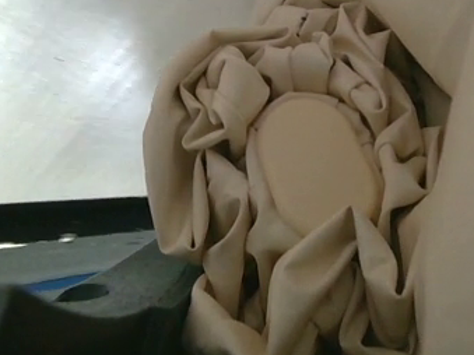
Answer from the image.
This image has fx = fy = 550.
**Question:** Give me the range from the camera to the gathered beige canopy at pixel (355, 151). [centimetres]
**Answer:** The gathered beige canopy at pixel (355, 151) sits about 8.3 cm away.

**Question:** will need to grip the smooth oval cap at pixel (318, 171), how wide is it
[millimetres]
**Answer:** It's about 15 mm across.

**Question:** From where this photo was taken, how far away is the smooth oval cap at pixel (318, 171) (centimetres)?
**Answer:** 8.1 cm, roughly.

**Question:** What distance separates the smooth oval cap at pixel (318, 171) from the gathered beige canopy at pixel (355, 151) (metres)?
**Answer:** The distance is about 0.007 m.

